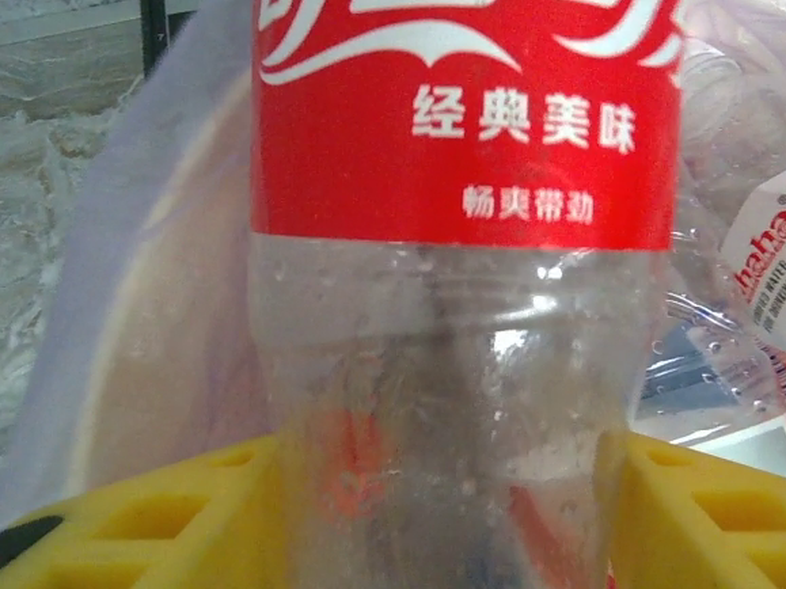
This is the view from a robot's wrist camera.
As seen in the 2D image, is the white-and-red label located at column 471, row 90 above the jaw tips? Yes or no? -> yes
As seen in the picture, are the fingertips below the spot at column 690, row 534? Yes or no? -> no
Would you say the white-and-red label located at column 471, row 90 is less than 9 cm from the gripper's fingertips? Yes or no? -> yes
